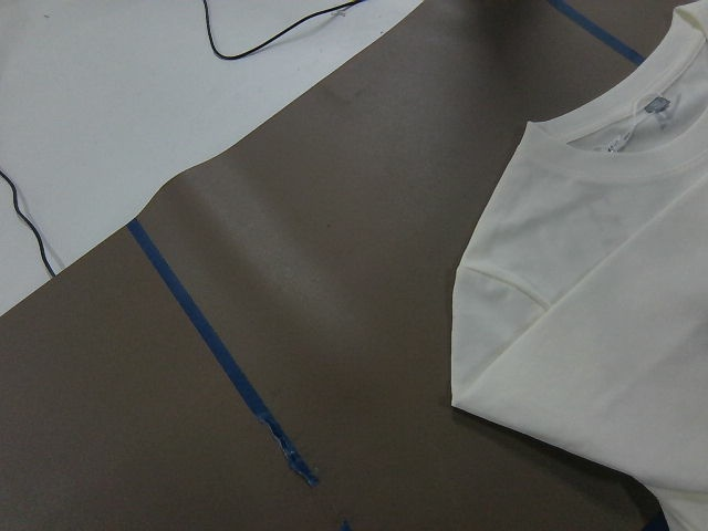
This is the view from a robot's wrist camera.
How far back from the lens is the surface at (519, 232) (centimetres)?
Approximately 37.2 centimetres
the camera and the surface at (264, 269) less than 30 centimetres apart?
No
If you stretched a string from the surface at (261, 334) straight to the surface at (519, 232), how long would it be (centimetres)?
Approximately 20.0 centimetres
Measure the straight-line distance from the surface at (314, 425) to the surface at (264, 269). Use centimetres.
Approximately 12.2 centimetres
Depth of the surface at (153, 319) from the viewer (centimetres)?
Approximately 39.1 centimetres
From the camera, how far is the surface at (108, 315) (centimetres)?
Approximately 39.7 centimetres
Now find how far the surface at (675, 225) is from the surface at (108, 315). Use centimetres.
Approximately 41.9 centimetres
